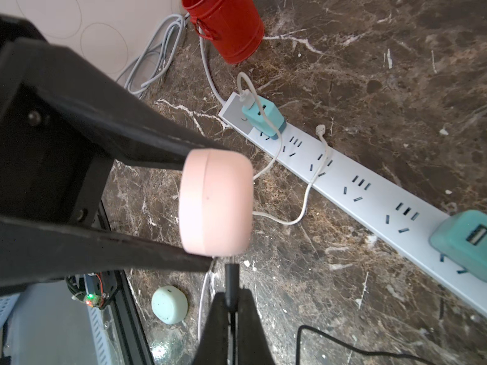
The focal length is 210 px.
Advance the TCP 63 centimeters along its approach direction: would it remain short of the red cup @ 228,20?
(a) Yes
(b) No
(b)
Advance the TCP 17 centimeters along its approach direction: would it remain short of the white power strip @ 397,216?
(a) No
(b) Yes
(a)
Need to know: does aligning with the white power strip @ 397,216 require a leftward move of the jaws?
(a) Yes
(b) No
(b)
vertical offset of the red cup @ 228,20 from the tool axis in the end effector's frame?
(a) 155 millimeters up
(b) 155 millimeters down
(a)
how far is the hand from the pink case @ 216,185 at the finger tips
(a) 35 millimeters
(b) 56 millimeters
(b)
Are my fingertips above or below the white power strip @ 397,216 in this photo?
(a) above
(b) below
(b)
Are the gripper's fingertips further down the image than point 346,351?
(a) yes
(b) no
(b)
